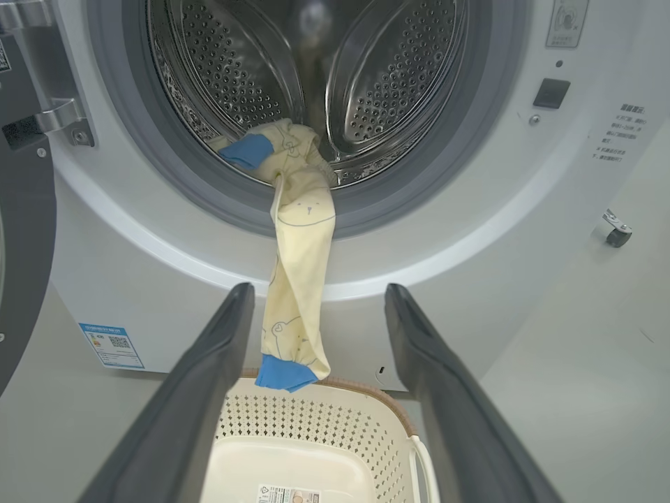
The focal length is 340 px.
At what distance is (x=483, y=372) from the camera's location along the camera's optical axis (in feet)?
1.650

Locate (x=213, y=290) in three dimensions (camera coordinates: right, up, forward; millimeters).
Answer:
(-140, -45, 388)

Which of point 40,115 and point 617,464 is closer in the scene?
point 40,115

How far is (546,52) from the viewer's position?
0.250m

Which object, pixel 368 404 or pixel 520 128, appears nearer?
pixel 520 128

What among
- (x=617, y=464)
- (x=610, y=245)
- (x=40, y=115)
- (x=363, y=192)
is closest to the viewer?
(x=40, y=115)

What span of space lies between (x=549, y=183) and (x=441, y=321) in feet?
0.646

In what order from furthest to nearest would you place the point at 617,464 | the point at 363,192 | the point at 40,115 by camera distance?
the point at 617,464 > the point at 363,192 > the point at 40,115

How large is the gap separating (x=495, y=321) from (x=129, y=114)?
0.445 metres

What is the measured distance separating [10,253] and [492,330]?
492mm

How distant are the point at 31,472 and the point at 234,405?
0.939 feet

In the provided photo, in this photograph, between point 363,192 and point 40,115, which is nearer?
point 40,115

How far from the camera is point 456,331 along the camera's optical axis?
1.433 feet

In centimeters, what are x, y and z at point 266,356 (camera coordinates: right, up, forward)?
(-7.8, -12.0, 39.0)

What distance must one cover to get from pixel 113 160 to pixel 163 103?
3.07 inches

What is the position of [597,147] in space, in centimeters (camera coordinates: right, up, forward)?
(21.5, 8.5, 28.0)

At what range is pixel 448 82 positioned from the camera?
295mm

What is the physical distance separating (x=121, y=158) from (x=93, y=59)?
0.084 meters

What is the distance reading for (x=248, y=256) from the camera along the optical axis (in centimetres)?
38.1

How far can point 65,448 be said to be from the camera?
44.3cm

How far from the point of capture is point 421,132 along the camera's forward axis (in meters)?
0.328

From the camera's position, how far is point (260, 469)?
0.447 meters

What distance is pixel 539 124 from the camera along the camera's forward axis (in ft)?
0.933
